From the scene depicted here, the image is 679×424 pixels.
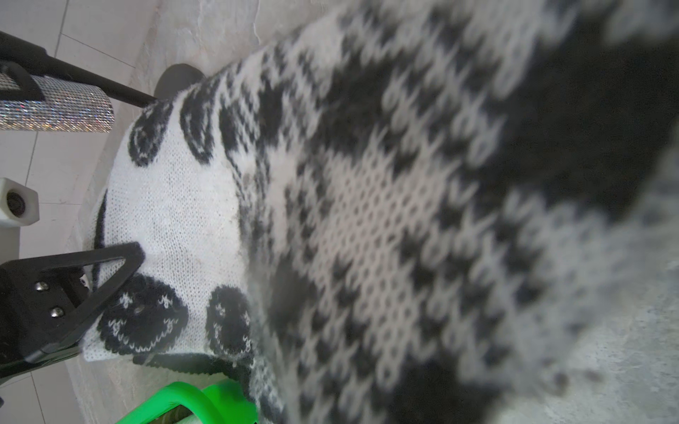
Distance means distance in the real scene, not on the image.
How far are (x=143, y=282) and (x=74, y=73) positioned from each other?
194 millimetres

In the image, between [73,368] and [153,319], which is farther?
[73,368]

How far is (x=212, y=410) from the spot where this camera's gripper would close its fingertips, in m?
0.191

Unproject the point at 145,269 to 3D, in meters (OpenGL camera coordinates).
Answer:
(-0.160, -0.041, -0.203)

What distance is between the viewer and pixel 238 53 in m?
0.279

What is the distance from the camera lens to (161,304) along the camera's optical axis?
19.7cm

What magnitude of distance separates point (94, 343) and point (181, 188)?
0.155 m

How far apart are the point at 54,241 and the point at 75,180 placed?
19.0 centimetres

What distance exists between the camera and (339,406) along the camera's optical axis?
109mm

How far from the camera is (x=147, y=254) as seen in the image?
0.202 metres

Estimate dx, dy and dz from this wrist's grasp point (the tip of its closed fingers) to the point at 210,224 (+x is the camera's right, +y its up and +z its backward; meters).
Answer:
(-0.090, 0.046, -0.079)

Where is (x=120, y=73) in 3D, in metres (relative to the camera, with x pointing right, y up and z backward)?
(-0.333, 0.211, -0.373)

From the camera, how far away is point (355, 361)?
105mm

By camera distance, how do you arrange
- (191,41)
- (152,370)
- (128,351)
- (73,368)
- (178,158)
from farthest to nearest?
1. (73,368)
2. (152,370)
3. (191,41)
4. (128,351)
5. (178,158)

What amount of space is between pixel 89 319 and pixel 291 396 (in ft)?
0.654

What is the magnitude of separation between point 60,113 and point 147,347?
200 mm

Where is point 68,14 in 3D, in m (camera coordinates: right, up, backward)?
(-0.337, 0.242, -0.303)

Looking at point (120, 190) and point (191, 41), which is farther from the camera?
point (191, 41)

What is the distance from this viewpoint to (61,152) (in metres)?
0.409

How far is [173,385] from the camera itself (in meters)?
0.228

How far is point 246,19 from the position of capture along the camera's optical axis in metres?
0.271

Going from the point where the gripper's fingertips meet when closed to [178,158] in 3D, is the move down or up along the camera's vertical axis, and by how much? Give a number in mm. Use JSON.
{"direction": "up", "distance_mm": 92}

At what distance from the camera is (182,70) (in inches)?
12.41

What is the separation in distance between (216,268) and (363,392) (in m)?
0.132

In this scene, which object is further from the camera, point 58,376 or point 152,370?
point 58,376

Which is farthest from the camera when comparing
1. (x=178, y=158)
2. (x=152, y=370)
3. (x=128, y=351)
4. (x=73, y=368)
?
(x=73, y=368)
